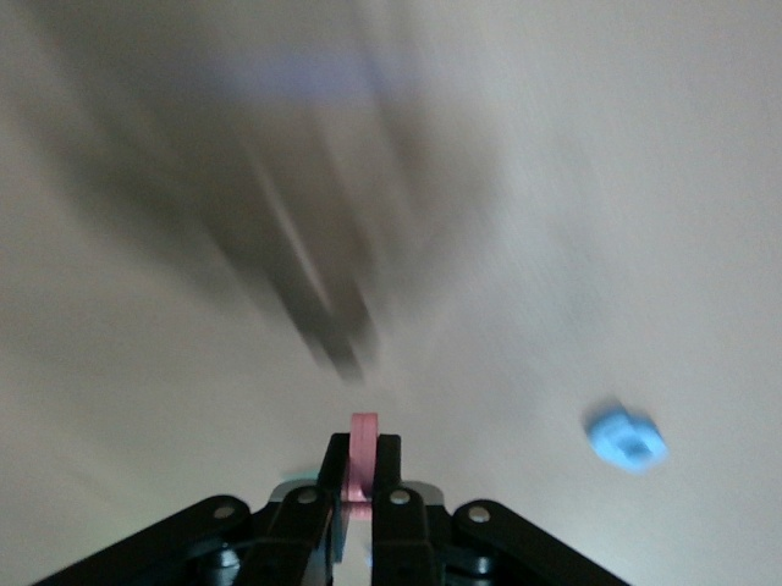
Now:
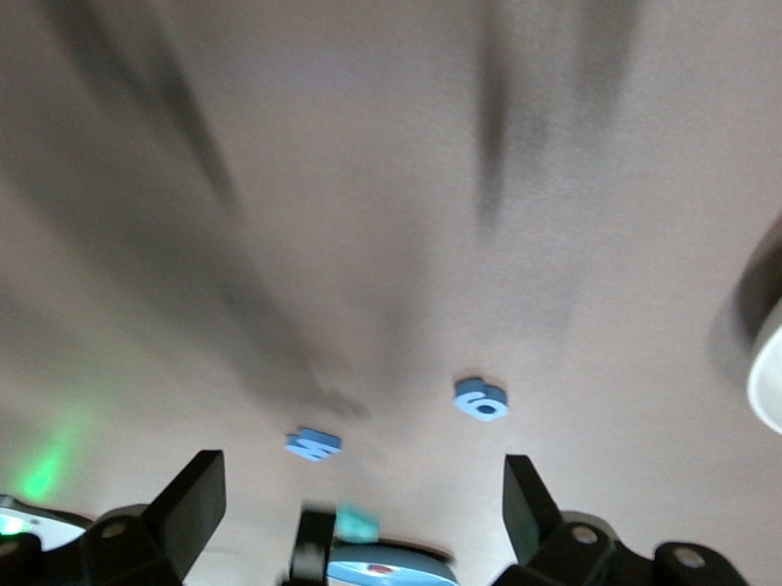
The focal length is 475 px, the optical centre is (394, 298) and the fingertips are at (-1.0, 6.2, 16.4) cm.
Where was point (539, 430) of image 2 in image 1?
[705, 480]
